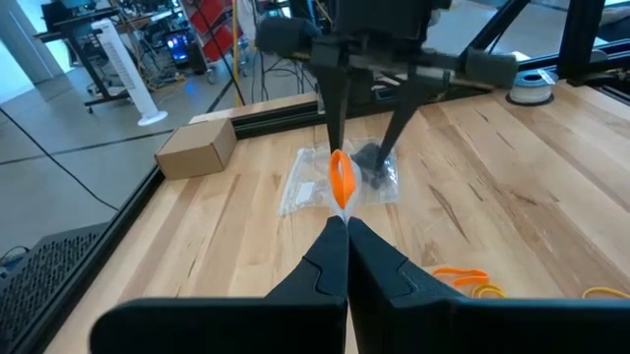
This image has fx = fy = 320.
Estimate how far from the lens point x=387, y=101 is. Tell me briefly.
Roughly 575 millimeters from the viewpoint.

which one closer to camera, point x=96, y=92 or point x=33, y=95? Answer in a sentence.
It's point x=96, y=92.

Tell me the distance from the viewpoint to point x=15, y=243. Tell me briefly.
About 1848 millimeters.

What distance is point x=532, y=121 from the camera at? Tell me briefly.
462 millimeters.

